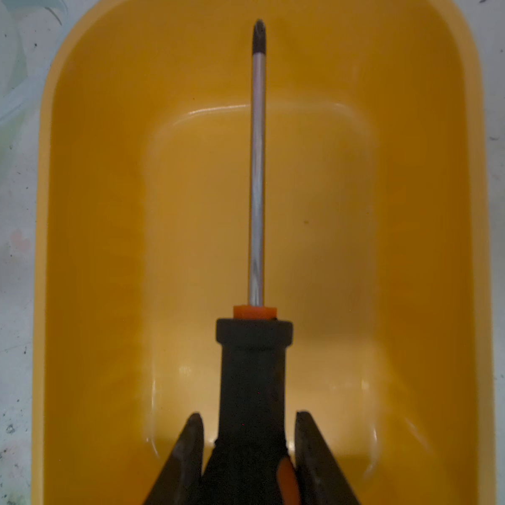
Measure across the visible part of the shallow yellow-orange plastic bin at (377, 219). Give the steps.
True span ≈ 16.6 cm
Edge pixels: (36, 252), (487, 252)
Apparent span = 487 − 36 = 451 px
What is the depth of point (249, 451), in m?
0.075
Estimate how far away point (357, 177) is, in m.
0.161
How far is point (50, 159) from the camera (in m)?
0.116
